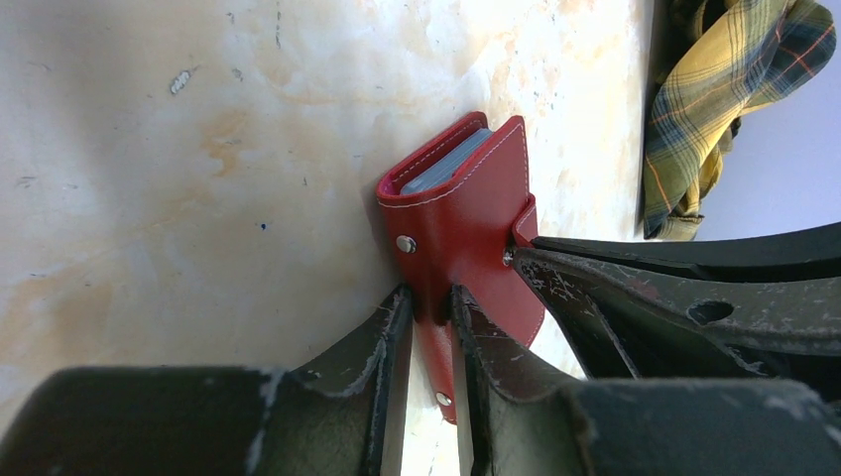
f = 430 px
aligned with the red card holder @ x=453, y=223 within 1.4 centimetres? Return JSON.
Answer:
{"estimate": false}
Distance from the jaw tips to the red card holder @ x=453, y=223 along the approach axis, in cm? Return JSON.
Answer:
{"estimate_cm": 0.9}
